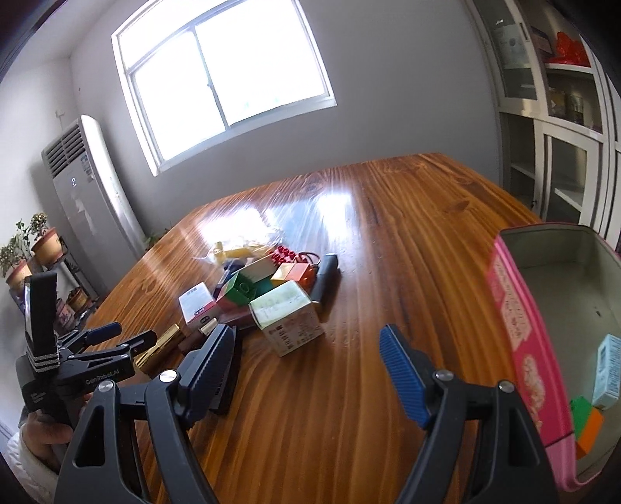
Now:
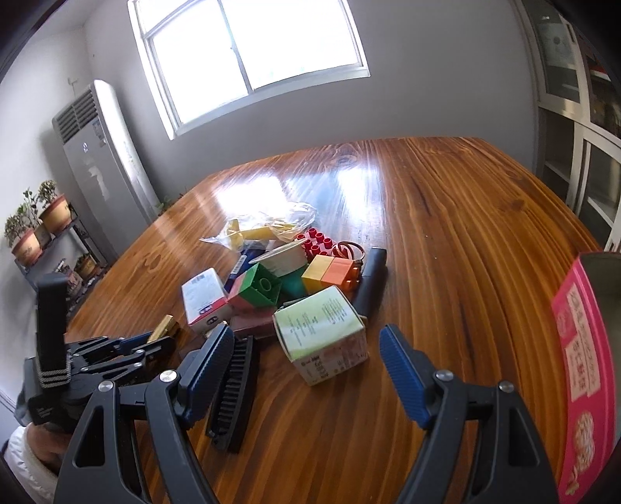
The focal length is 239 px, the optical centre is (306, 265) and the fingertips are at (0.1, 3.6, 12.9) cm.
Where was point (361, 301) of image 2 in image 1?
[316, 292]
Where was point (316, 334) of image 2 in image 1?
[278, 310]
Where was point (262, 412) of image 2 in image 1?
[244, 381]
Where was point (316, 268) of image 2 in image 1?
[281, 271]
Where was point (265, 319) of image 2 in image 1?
[245, 312]
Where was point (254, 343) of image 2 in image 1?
[238, 331]
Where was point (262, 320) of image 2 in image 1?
[243, 313]
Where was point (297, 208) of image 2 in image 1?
[269, 231]
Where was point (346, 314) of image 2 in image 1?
[299, 295]
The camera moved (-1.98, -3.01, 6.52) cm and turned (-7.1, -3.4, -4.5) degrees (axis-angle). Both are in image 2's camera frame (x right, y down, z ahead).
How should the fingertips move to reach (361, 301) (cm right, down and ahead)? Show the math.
Match in image 1: (316, 292)
Lens distortion: small
Corrected for the turn = (316, 292) rotated by (7.1, 3.4, 4.5) degrees = (329, 264)
Shift in y = 264 − 301 = -37 px
Pixels from centre = 264 − 265 = -1 px
Depth = (focal length × move down − pixels from centre × move ahead) ÷ shift = (239 × (-3.01) − (-1) × 6.52) ÷ (-37) = (-719.39 − (-6.52)) ÷ (-37) = -712.87 ÷ (-37) = 19.3 cm
Right of the camera ≈ 4.6 cm
Down from the camera ≈ 3.0 cm
From the fingertips = (right, down, depth) − fingertips = (4.6, 3.0, 19.3) − (0.1, 3.6, 12.9) = (4.5, -0.6, 6.4) cm
Would the fingertips close on that exact spot? no
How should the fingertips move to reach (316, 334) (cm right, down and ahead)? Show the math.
Match in image 1: (278, 310)
Lens distortion: small
Corrected for the turn = (278, 310) rotated by (7.1, 3.4, 4.5) degrees = (290, 278)
Shift in y = 278 − 334 = -56 px
Pixels from centre = 278 − 265 = 13 px
Depth = (focal length × move down − pixels from centre × move ahead) ÷ shift = (239 × (-3.01) − 13 × 6.52) ÷ (-56) = (-719.39 − 84.76) ÷ (-56) = -804.15 ÷ (-56) = 14.4 cm
Right of the camera ≈ 0.7 cm
Down from the camera ≈ 4.3 cm
From the fingertips = (right, down, depth) − fingertips = (0.7, 4.3, 14.4) − (0.1, 3.6, 12.9) = (0.6, 0.7, 1.5) cm
Would the fingertips close on that exact spot? maybe
